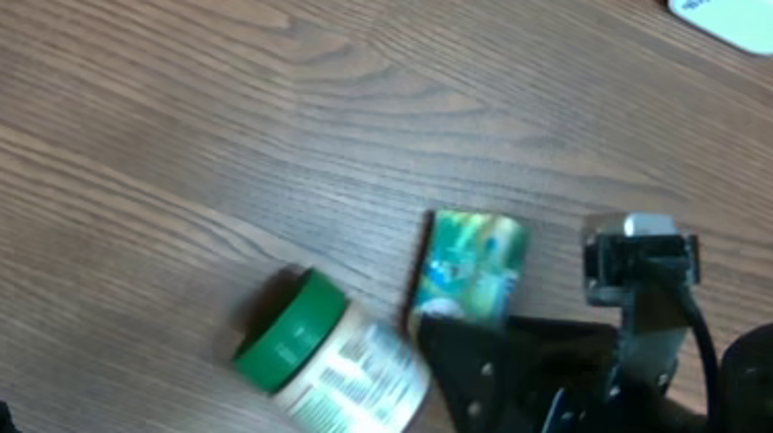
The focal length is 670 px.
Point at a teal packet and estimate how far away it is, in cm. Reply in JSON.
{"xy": [471, 271], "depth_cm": 38.1}
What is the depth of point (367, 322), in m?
0.332
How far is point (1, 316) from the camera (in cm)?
35.5
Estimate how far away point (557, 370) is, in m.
0.287
